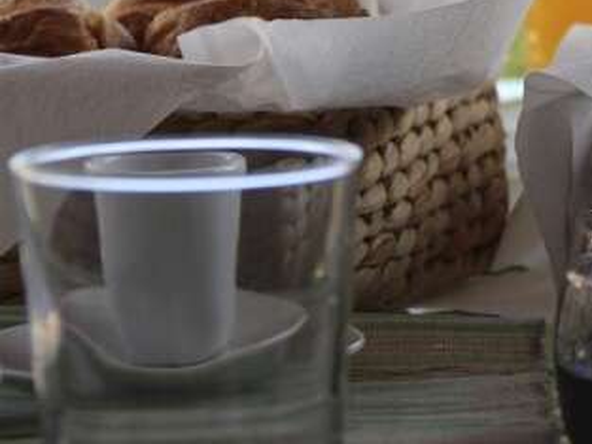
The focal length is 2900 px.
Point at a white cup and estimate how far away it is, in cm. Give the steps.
Pixel: (171, 257)
Opposite edges: (165, 153), (174, 365)
Span in pixels = √((174 - 165)² + (365 - 153)²) = 212 px
True span ≈ 6.8 cm
Depth = focal length · true span / span in pixels = 2900 · 6.8 / 212 = 93.0 cm
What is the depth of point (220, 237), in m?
0.927
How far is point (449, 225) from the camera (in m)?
1.234
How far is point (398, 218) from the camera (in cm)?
118.5
